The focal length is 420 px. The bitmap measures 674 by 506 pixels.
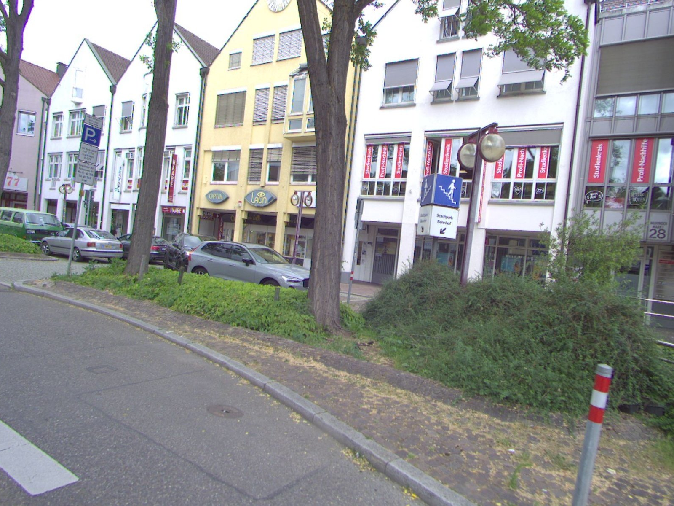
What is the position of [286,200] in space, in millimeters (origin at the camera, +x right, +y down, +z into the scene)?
(-2711, -2728, 22801)

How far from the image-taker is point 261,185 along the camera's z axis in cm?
2380

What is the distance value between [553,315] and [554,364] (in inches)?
30.1

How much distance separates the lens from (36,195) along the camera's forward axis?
41385mm

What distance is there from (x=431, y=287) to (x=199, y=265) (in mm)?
7967

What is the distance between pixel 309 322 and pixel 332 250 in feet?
4.13

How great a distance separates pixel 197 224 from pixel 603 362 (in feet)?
84.3

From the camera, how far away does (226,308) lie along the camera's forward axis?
7050mm

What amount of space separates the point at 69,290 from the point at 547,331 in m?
9.19

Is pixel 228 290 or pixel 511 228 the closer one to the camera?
pixel 228 290

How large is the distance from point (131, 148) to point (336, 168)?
28734 millimetres

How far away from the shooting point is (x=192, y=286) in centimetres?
862

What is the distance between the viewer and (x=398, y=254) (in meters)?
21.8

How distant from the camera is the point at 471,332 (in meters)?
5.72

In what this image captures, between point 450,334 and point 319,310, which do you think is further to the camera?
point 319,310

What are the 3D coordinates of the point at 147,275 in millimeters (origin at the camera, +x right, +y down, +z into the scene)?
(-4505, 537, 10183)

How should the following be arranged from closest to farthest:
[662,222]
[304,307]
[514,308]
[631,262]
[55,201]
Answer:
[514,308]
[304,307]
[631,262]
[662,222]
[55,201]

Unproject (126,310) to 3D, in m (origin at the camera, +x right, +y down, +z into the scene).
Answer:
(-3.80, 1.01, 7.74)

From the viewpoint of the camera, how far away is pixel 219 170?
27712mm

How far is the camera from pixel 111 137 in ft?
107

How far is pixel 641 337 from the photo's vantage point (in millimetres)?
4372

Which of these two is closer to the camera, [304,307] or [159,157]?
[304,307]

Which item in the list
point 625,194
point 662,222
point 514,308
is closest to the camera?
point 514,308
